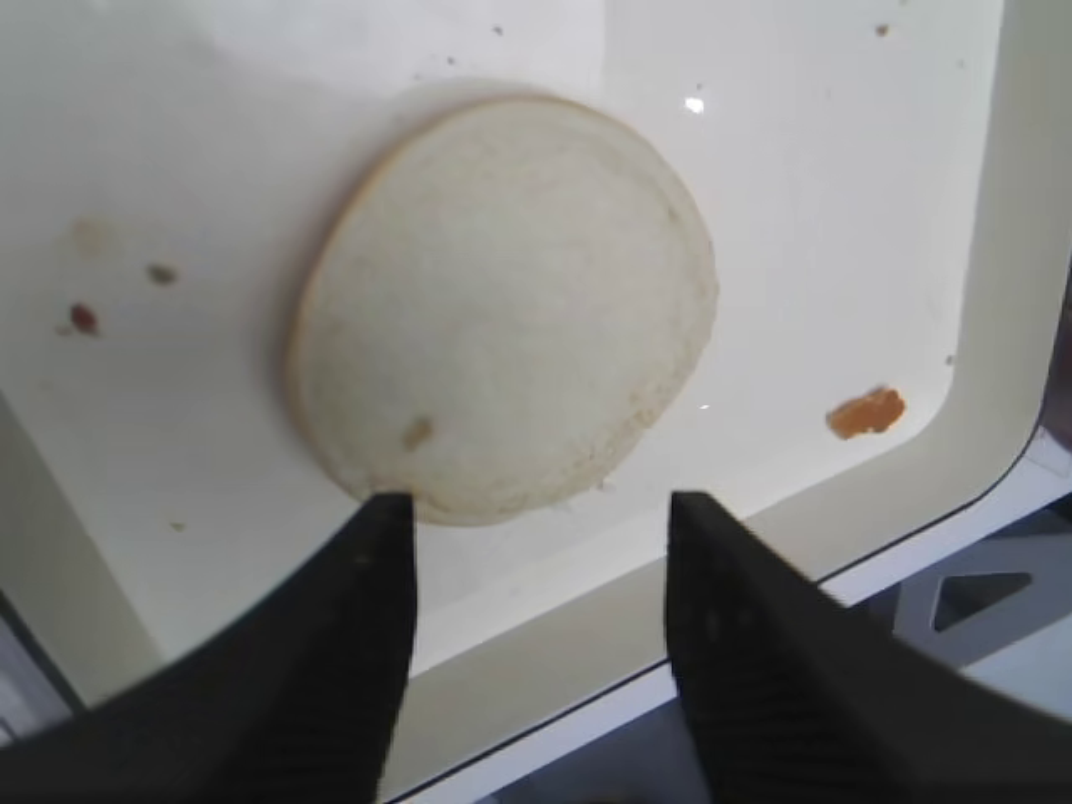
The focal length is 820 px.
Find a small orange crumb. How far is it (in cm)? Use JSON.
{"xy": [866, 414], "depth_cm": 24.4}
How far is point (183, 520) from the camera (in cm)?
17.0
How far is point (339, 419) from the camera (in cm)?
16.1
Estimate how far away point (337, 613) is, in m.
0.08
